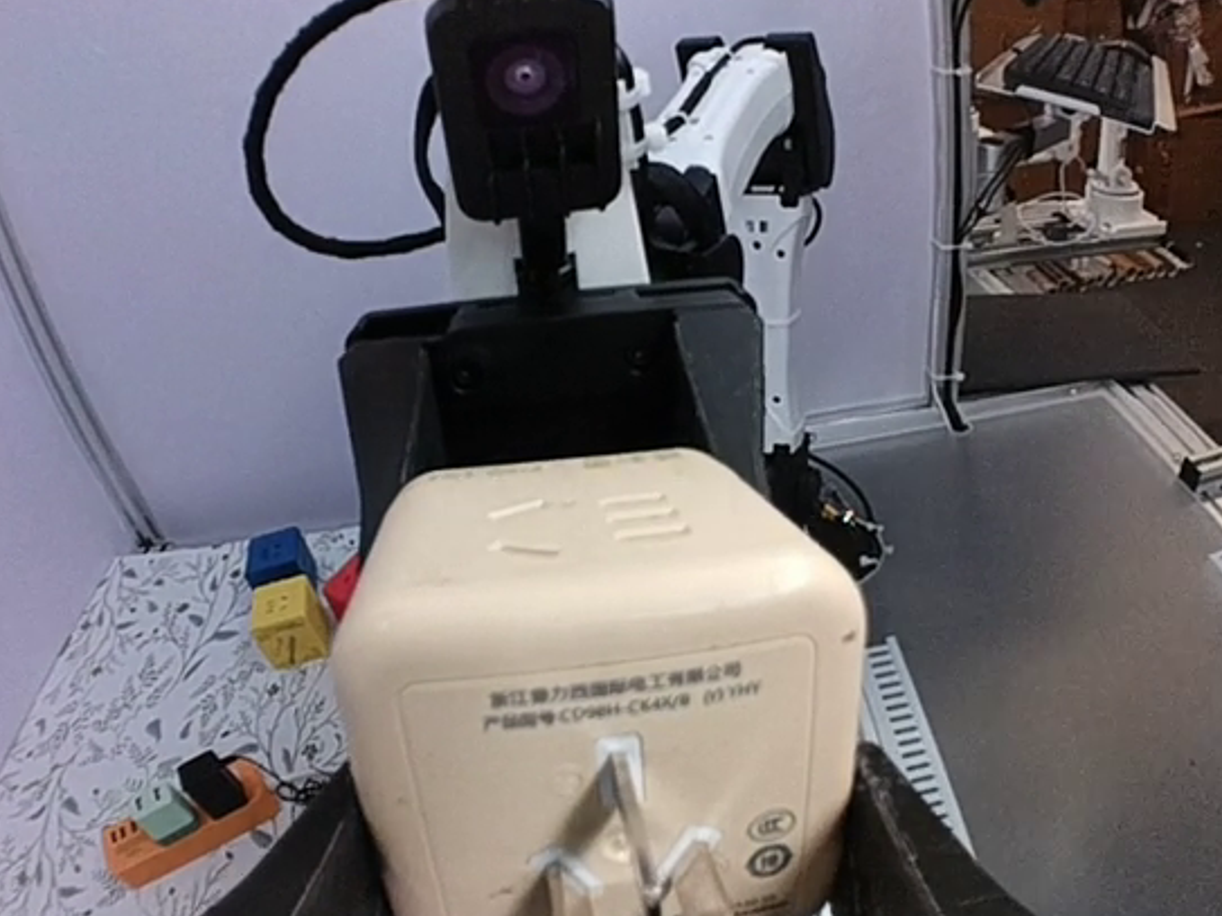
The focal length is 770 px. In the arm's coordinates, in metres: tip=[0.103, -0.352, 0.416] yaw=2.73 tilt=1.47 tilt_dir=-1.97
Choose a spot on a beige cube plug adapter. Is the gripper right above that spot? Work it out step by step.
Beige cube plug adapter: pixel (554, 620)
Where the gripper would land: (617, 793)
Offset right in the picture: about -0.001 m
Offset up in the picture: about -0.003 m
Picture right, in the arm's axes = (cos(yaw), sin(yaw)) = (cos(2.73), sin(2.73)) = (-0.916, 0.400)
Picture up, in the arm's axes = (-sin(yaw), cos(yaw)) = (-0.400, -0.916)
Move = offset right * picture right + offset up * picture up = -0.001 * (-0.916, 0.400) + (-0.003) * (-0.400, -0.916) = (0.002, 0.002) m
Target = tip + move = (0.103, -0.352) + (0.002, 0.002) = (0.105, -0.350) m
Length of the move = sqrt(0.002^2 + 0.002^2) = 0.003 m
Lined up (within 0.02 m)? 0.003 < 0.02, so yes
